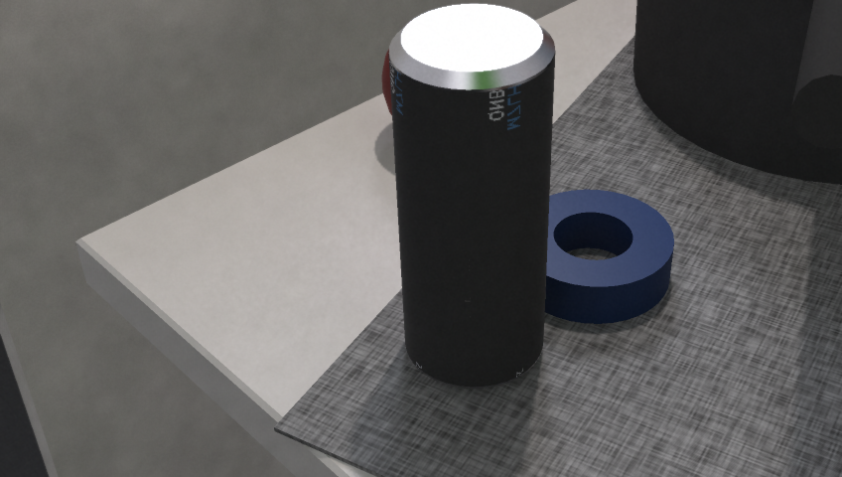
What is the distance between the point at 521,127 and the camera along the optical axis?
0.366 metres

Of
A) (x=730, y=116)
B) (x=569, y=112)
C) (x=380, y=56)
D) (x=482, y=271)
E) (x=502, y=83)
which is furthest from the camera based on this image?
(x=380, y=56)

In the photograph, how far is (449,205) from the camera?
38.0cm

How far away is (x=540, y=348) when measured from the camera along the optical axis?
440mm

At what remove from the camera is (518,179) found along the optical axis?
0.377 m

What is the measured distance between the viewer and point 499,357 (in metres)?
0.421

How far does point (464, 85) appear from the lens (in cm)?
35.3

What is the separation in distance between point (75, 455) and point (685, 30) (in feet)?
1.482

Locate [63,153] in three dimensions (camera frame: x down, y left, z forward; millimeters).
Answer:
(-45, 191, 625)

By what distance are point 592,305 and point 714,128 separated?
0.138 meters

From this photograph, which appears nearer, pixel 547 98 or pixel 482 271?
pixel 547 98

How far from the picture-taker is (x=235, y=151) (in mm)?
708

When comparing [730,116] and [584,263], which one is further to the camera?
[730,116]

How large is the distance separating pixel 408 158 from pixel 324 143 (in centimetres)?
20.1

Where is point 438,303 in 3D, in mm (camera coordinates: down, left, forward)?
(23, -6, 409)

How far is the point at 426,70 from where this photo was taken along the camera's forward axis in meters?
0.357

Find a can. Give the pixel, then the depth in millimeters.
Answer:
(473, 190), 375 millimeters

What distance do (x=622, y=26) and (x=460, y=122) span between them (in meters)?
0.329
